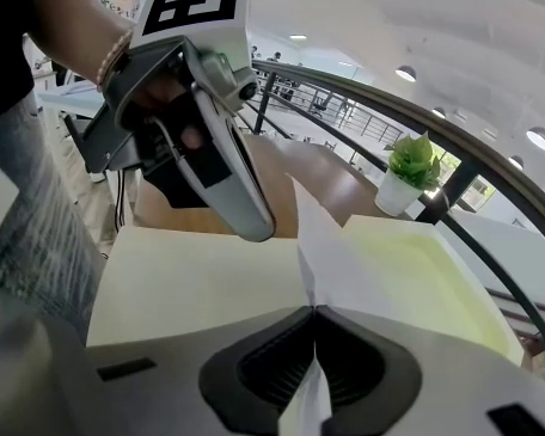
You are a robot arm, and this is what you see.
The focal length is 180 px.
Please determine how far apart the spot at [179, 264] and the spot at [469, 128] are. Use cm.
646.2
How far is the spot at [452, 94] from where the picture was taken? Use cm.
270.4
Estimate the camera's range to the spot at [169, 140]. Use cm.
9.8
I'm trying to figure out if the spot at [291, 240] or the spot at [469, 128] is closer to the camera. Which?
spot at [291, 240]
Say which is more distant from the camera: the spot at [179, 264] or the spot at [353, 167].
spot at [353, 167]
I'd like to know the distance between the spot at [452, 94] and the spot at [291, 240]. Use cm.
608.1
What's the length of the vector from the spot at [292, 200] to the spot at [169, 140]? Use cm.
25.7
